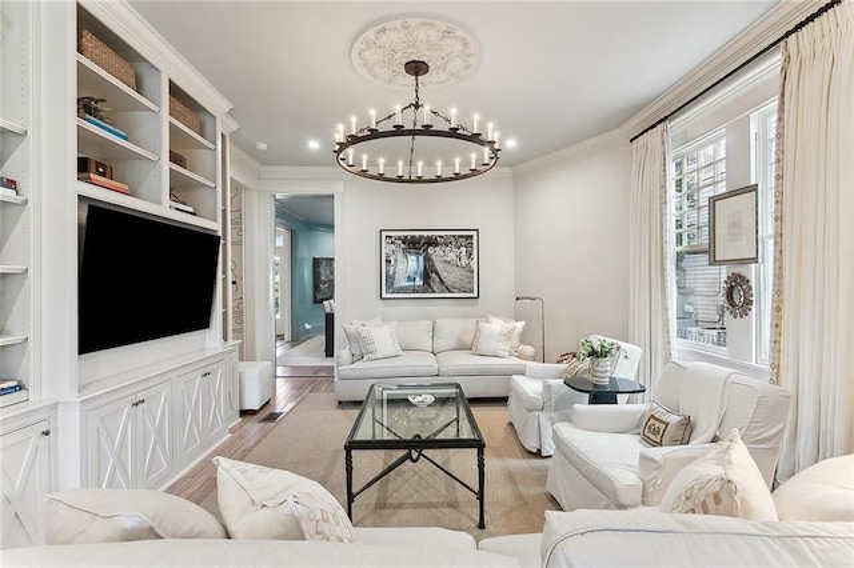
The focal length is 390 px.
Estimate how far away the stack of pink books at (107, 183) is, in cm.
232.2
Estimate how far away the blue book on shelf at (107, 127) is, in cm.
234.5
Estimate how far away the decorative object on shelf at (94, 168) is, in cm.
224.4
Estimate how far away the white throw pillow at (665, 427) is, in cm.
216.1
